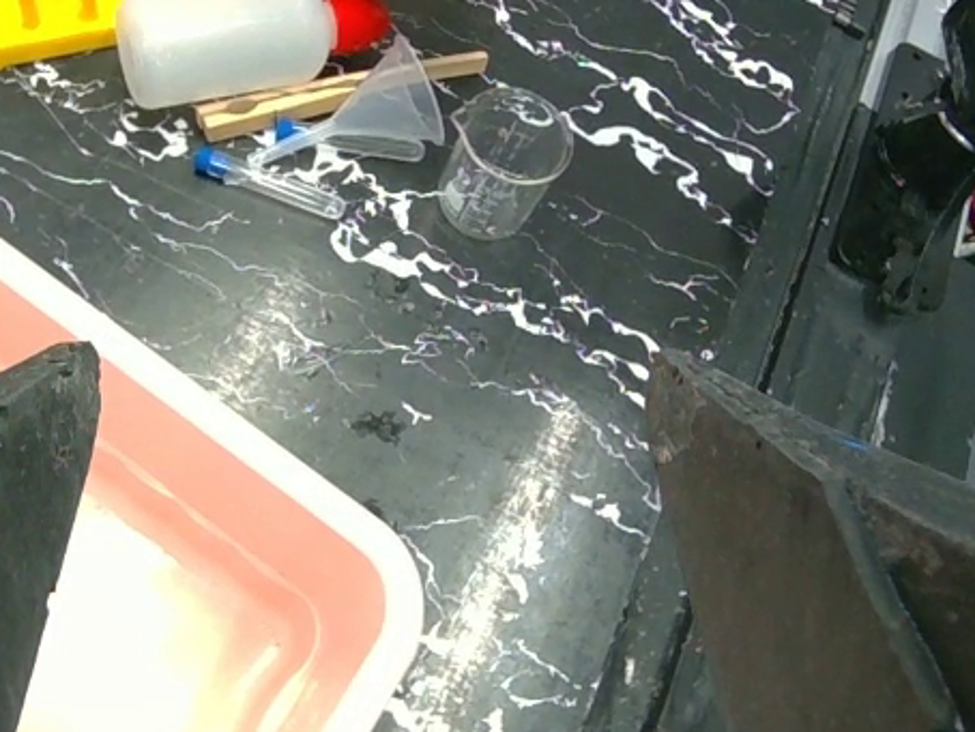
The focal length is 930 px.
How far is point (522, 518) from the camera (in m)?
0.45
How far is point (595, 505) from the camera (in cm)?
46.1
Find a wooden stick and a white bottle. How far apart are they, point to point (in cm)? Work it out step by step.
Wooden stick: at (230, 116), depth ≈ 50.3 cm
White bottle: at (230, 39), depth ≈ 48.4 cm
Gap across the image ≈ 3.8 cm
Depth gap = 50.3 - 48.4 = 1.9 cm
Distance = √(gap across the image² + depth gap²) = √(3.8² + 1.9²) = 4.2 cm
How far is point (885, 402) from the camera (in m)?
0.52
